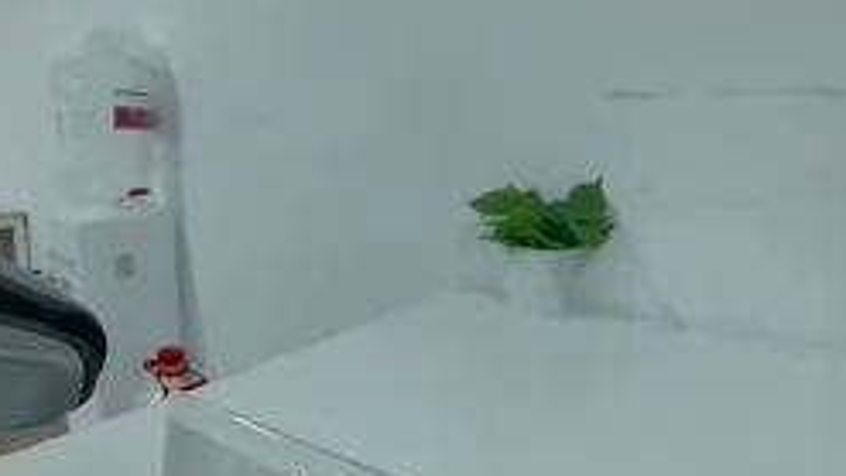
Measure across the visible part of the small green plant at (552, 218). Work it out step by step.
True size ≈ 17.4 cm
Edges: (483, 225), (612, 212)
Size in the image = sqrt((612 - 483)^2 + (225 - 212)^2) = 130 px
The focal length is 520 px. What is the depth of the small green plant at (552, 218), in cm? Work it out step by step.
Depth = focal length * true size / size in the image = 520 * 17.4 / 130 = 69.6 cm
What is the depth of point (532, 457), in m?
0.383
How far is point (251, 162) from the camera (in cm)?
111.9
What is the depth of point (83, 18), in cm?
160.7
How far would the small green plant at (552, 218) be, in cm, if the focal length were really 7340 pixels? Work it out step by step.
Depth = focal length * true size / size in the image = 7340 * 17.4 / 130 = 982.4 cm
